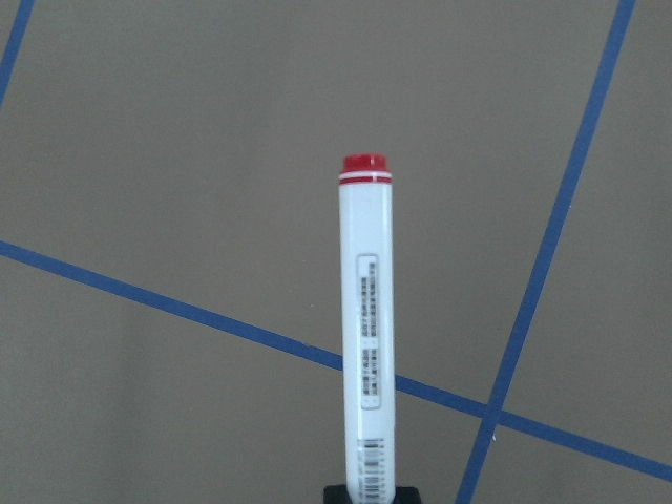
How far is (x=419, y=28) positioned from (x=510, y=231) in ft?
0.498

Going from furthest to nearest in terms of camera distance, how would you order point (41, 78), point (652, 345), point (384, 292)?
point (41, 78) > point (652, 345) > point (384, 292)

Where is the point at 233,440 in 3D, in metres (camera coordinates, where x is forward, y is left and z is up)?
(0.341, 0.072, -0.131)

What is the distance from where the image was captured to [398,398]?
0.334m

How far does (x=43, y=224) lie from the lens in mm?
350

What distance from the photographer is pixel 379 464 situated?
0.128m

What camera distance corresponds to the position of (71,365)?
348 millimetres

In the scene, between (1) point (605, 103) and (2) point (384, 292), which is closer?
(2) point (384, 292)

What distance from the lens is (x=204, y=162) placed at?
34.3 cm

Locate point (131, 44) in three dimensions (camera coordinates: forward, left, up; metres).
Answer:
(0.346, 0.145, 0.149)

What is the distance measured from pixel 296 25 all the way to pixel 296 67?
2.9 centimetres

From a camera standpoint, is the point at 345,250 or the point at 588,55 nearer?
the point at 345,250

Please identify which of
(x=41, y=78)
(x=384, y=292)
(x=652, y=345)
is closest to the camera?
(x=384, y=292)

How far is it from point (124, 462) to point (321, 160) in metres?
0.256

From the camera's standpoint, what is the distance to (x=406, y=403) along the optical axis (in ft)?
1.095

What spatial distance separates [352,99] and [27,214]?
247 mm

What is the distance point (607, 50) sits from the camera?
1.068 ft

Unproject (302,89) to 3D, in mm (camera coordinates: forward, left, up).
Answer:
(338, 23, 114)

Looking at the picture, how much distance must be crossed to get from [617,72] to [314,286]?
25.0 cm

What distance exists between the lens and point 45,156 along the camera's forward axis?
35.0 centimetres

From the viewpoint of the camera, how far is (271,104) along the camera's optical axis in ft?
1.115

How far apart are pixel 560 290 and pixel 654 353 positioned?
0.075m
